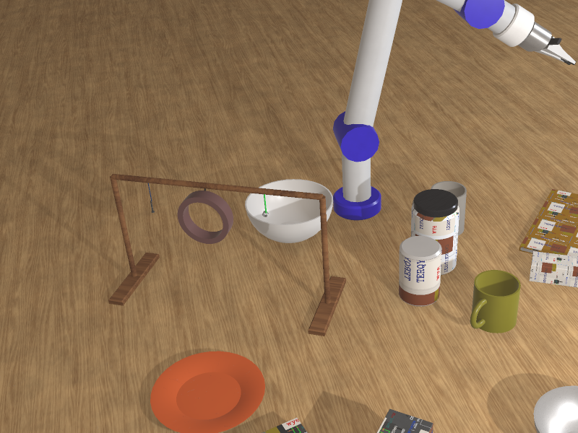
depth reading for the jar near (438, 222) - 1.4 m
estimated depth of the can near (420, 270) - 1.3 m
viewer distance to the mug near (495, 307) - 1.3 m
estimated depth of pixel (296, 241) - 1.5 m
